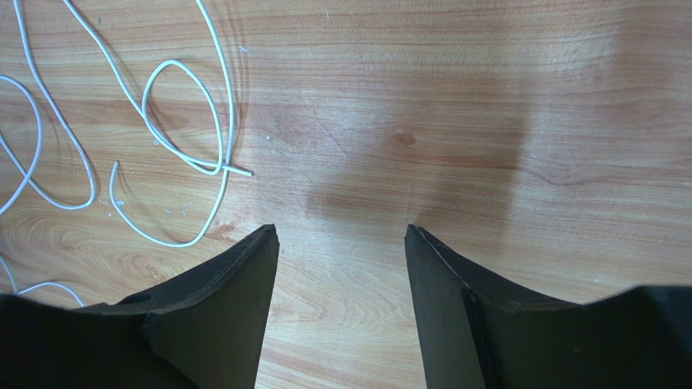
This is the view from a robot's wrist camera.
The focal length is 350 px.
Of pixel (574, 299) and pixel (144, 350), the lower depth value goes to pixel (144, 350).
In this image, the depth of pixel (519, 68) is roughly 12.4 centimetres.
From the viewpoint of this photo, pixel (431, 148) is 14.2 centimetres away.
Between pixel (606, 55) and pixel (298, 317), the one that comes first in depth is pixel (606, 55).
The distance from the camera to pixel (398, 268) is 16.3 centimetres.
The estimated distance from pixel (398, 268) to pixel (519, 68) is 9.7 centimetres.
